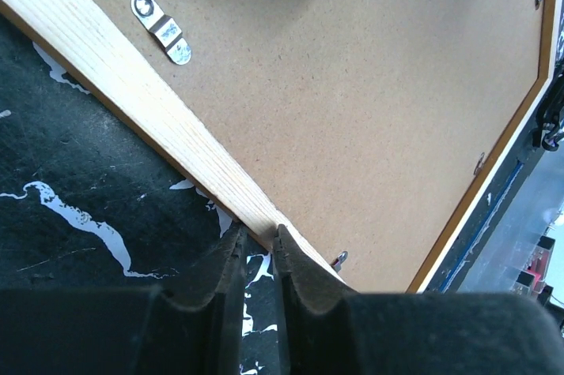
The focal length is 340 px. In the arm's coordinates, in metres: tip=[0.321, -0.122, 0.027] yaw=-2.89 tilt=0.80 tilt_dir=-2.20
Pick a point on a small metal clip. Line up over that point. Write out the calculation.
Small metal clip: at (160, 24)
Going straight down, the gripper lands at: (257, 229)
Error right in the picture ≈ -0.033 m
Error up in the picture ≈ 0.080 m
Picture right, in the arm's axes = (cos(yaw), sin(yaw)) = (cos(-2.89), sin(-2.89)) = (-0.969, -0.249)
Picture up, in the arm's axes = (-sin(yaw), cos(yaw)) = (0.249, -0.969)
Move = error right × picture right + error up × picture up = -0.033 × (-0.969, -0.249) + 0.080 × (0.249, -0.969) = (0.052, -0.069) m
Target = tip + move = (0.321, -0.122) + (0.052, -0.069) = (0.373, -0.191) m
Distance to move = √(0.052² + (-0.069)²) = 0.086 m
Lined up before the move (within 0.02 m)? 0.086 ≥ 0.02, so no
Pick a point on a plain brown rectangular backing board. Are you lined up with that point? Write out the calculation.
Plain brown rectangular backing board: at (356, 94)
Going straight down, the gripper lands at: (257, 229)
Error right in the picture ≈ 0.068 m
Error up in the picture ≈ 0.052 m
Picture right, in the arm's axes = (cos(yaw), sin(yaw)) = (cos(-2.89), sin(-2.89)) = (-0.969, -0.249)
Picture up, in the arm's axes = (-sin(yaw), cos(yaw)) = (0.249, -0.969)
Move = error right × picture right + error up × picture up = 0.068 × (-0.969, -0.249) + 0.052 × (0.249, -0.969) = (-0.053, -0.067) m
Target = tip + move = (0.321, -0.122) + (-0.053, -0.067) = (0.268, -0.189) m
Distance to move = √((-0.053)² + (-0.067)²) = 0.085 m
Lined up (within 0.02 m)? 0.085 ≥ 0.02, so no
